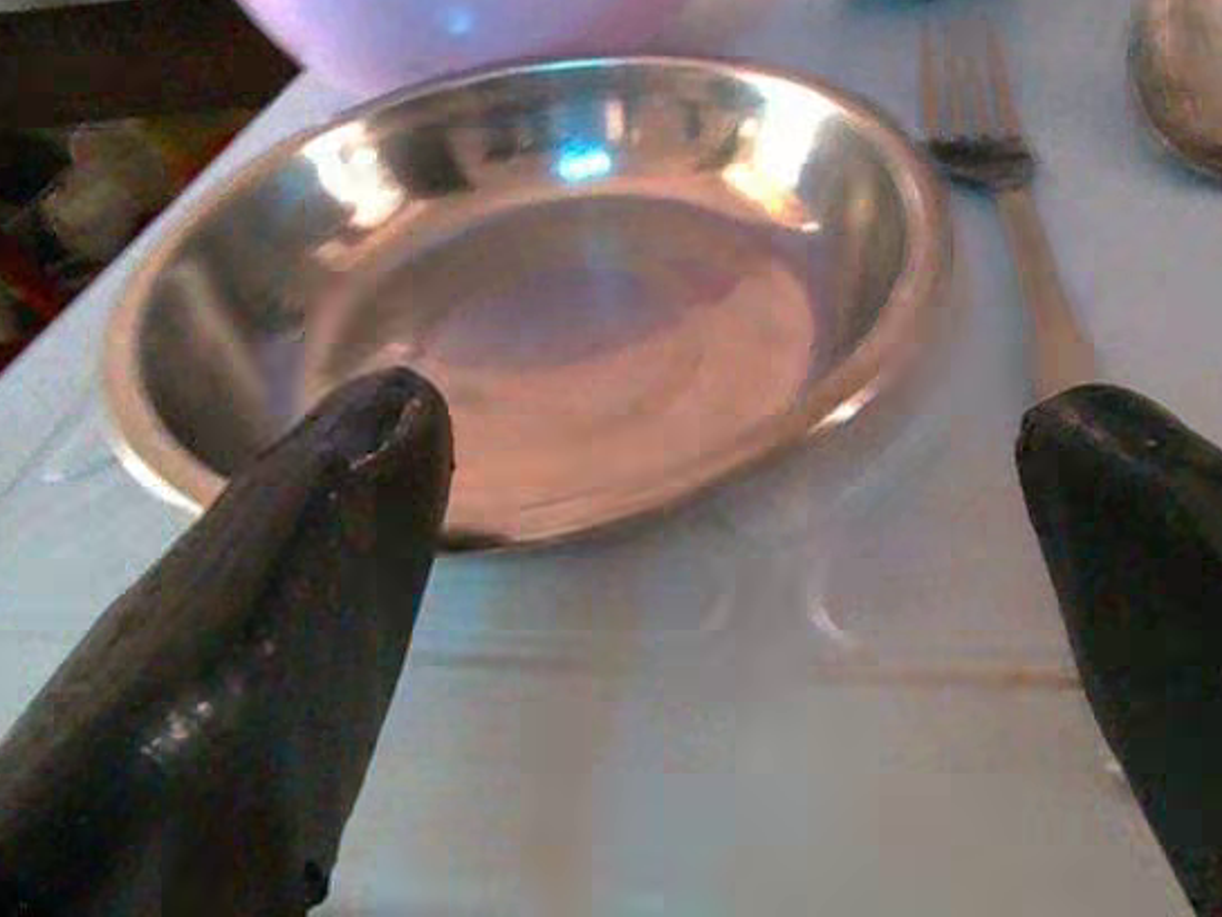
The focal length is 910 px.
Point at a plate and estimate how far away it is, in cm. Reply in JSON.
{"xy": [532, 279], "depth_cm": 20.3}
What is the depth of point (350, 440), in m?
0.077
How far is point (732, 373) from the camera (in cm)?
17.2
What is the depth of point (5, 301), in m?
0.941
